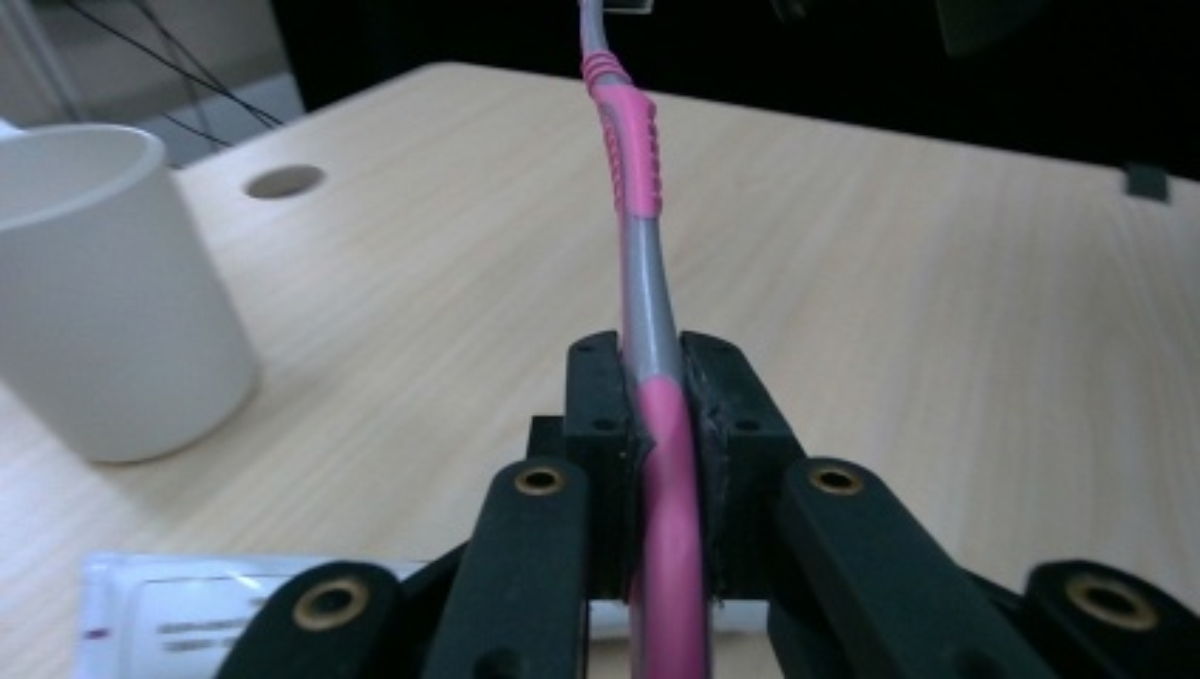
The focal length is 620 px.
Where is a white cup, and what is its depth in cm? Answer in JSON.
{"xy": [125, 355], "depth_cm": 19.2}
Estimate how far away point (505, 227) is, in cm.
33.9
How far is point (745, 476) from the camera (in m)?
0.070
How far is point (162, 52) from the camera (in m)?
1.327
